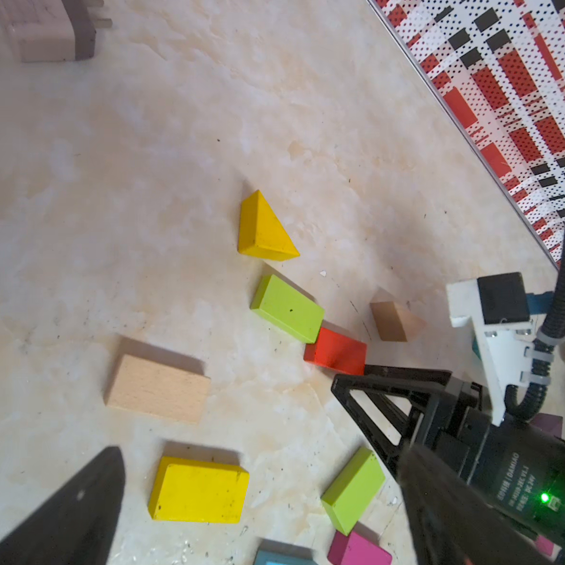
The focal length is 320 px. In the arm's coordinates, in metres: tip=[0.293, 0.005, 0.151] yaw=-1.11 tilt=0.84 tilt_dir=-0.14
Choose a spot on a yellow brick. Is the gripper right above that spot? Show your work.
Yellow brick: at (198, 492)
Going straight down, the gripper lands at: (154, 404)
Offset right in the image ≈ 0.031 m
Offset up in the image ≈ -0.052 m
Image right, in the arm's axes = (cos(yaw), sin(yaw)) = (cos(-1.11), sin(-1.11)) = (0.445, -0.896)
Image up, in the arm's axes = (-sin(yaw), cos(yaw)) = (0.896, 0.445)
Move = offset right · image right + offset up · image up = 0.031 · (0.445, -0.896) + (-0.052) · (0.896, 0.445) = (-0.033, -0.051) m
Goal = tip + move = (0.293, 0.005) + (-0.033, -0.051) = (0.260, -0.046) m
Distance to move = √((-0.033)² + (-0.051)²) = 0.061 m
Lined up (within 0.02 m)? 0.061 ≥ 0.02, so no
